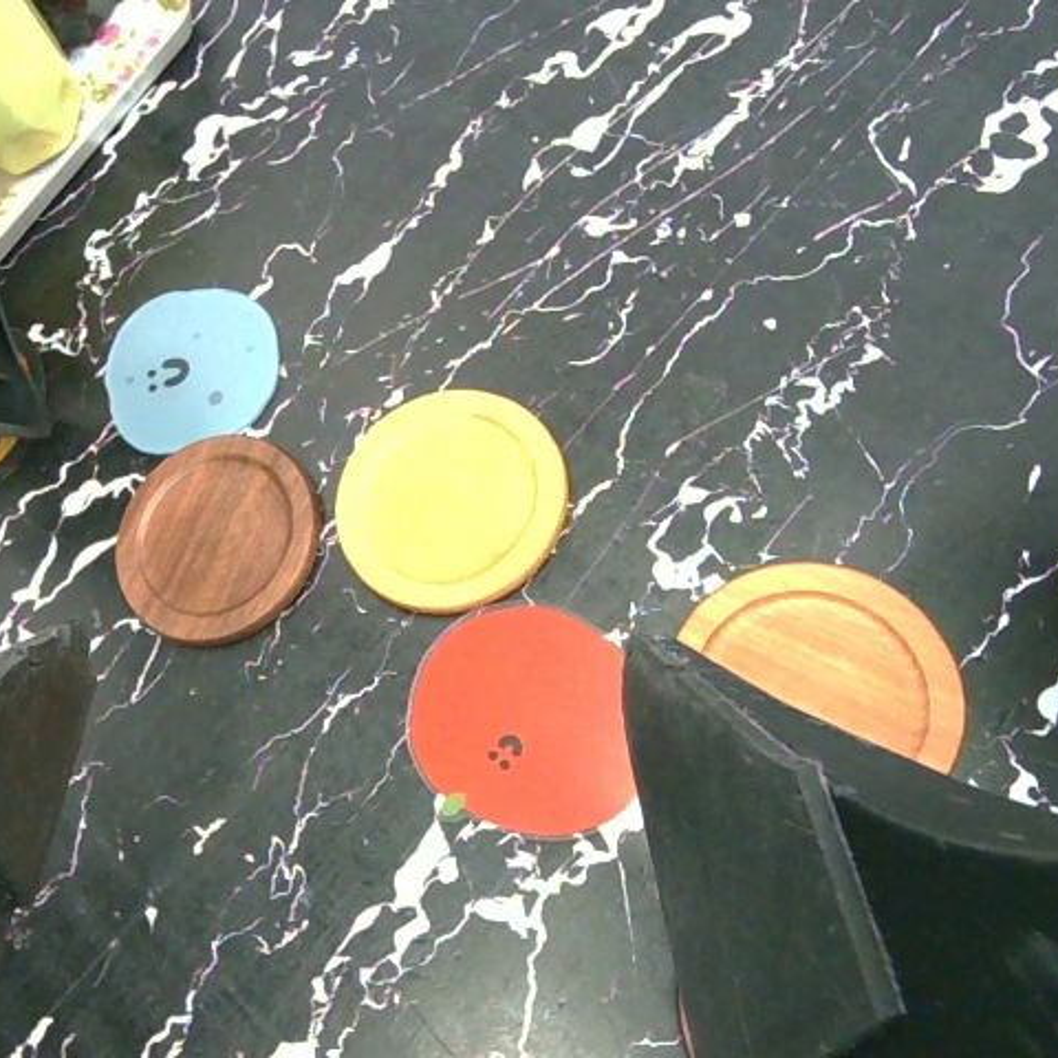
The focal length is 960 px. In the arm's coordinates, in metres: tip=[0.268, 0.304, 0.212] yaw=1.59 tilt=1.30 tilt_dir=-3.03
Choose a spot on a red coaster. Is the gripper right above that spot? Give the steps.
Red coaster: pixel (516, 695)
Spot straight below the gripper: (550, 809)
Gap right in the picture ≈ -0.008 m
Gap up in the picture ≈ 0.039 m
Picture right, in the arm's axes = (cos(yaw), sin(yaw)) = (cos(1.59), sin(1.59)) = (-0.019, 1.000)
Picture up, in the arm's axes = (-sin(yaw), cos(yaw)) = (-1.000, -0.019)
Move = gap right × picture right + gap up × picture up = -0.008 × (-0.019, 1.000) + 0.039 × (-1.000, -0.019) = (-0.039, -0.009) m
New position = tip + move = (0.268, 0.304) + (-0.039, -0.009) = (0.229, 0.295) m
Distance to move = √((-0.039)² + (-0.009)²) = 0.040 m
Lined up (within 0.02 m)? 0.040 ≥ 0.02, so no
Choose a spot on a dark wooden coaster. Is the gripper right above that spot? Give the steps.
Dark wooden coaster: pixel (219, 534)
Spot straight below the gripper: (550, 809)
Gap right in the picture ≈ -0.125 m
Gap up in the picture ≈ 0.112 m
Picture right, in the arm's axes = (cos(yaw), sin(yaw)) = (cos(1.59), sin(1.59)) = (-0.019, 1.000)
Picture up, in the arm's axes = (-sin(yaw), cos(yaw)) = (-1.000, -0.019)
Move = gap right × picture right + gap up × picture up = -0.125 × (-0.019, 1.000) + 0.112 × (-1.000, -0.019) = (-0.110, -0.127) m
New position = tip + move = (0.268, 0.304) + (-0.110, -0.127) = (0.158, 0.177) m
Distance to move = √((-0.110)² + (-0.127)²) = 0.168 m
Lined up (within 0.02 m)? 0.168 ≥ 0.02, so no
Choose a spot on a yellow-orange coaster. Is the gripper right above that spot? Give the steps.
Yellow-orange coaster: pixel (452, 486)
Spot straight below the gripper: (550, 809)
Gap right in the picture ≈ -0.027 m
Gap up in the picture ≈ 0.120 m
Picture right, in the arm's axes = (cos(yaw), sin(yaw)) = (cos(1.59), sin(1.59)) = (-0.019, 1.000)
Picture up, in the arm's axes = (-sin(yaw), cos(yaw)) = (-1.000, -0.019)
Move = gap right × picture right + gap up × picture up = -0.027 × (-0.019, 1.000) + 0.120 × (-1.000, -0.019) = (-0.119, -0.029) m
New position = tip + move = (0.268, 0.304) + (-0.119, -0.029) = (0.149, 0.275) m
Distance to move = √((-0.119)² + (-0.029)²) = 0.122 m
Lined up (within 0.02 m)? 0.122 ≥ 0.02, so no
